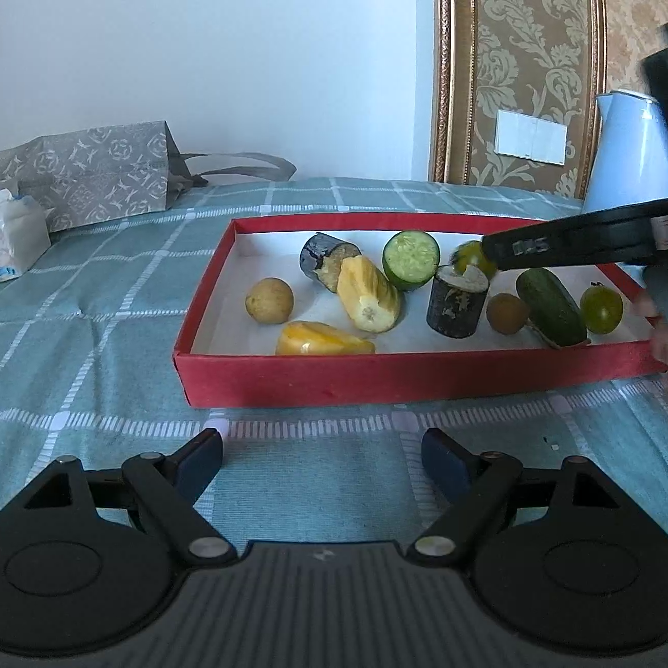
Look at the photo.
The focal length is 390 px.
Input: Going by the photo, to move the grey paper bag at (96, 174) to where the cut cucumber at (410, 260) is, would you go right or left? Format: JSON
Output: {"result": "right"}
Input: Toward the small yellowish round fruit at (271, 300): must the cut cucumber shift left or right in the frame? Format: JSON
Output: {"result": "left"}
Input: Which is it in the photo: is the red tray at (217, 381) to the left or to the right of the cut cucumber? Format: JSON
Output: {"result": "left"}
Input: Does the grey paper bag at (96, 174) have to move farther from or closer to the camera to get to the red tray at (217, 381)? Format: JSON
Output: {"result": "closer"}
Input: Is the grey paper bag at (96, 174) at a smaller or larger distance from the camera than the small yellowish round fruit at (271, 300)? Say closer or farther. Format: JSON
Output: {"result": "farther"}
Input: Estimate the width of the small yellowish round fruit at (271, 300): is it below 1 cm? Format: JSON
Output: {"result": false}
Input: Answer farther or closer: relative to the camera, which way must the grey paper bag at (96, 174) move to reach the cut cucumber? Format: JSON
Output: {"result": "closer"}
